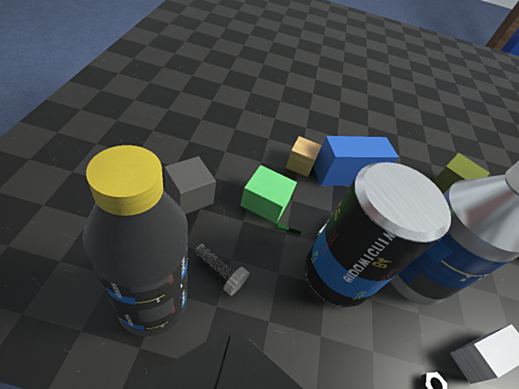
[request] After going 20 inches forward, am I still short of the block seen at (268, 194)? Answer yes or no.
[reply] No.
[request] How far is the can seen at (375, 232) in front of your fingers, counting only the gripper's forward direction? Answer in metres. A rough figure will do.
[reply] Still 0.07 metres.
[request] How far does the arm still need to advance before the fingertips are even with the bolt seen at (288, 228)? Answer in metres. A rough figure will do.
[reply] It's 0.19 metres.
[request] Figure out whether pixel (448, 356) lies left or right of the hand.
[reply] Right!
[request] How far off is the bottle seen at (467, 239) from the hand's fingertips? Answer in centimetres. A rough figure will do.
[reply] That's about 19 centimetres.
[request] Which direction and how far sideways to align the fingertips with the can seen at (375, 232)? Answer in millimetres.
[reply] Looks like 84 millimetres to the right.
